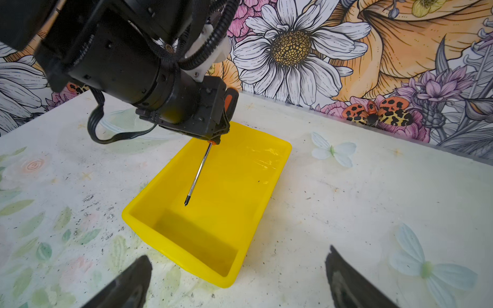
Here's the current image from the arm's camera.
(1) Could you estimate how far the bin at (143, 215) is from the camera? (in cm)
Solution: 26.6 centimetres from the camera.
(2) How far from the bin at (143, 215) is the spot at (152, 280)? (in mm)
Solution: Roughly 91 millimetres.
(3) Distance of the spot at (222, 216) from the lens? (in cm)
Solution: Approximately 31.4 centimetres.
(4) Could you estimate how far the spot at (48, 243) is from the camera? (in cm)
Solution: That's 27.7 centimetres.
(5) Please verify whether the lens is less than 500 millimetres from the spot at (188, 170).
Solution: Yes.
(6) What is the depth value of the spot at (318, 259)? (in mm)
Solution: I'd say 278 millimetres.
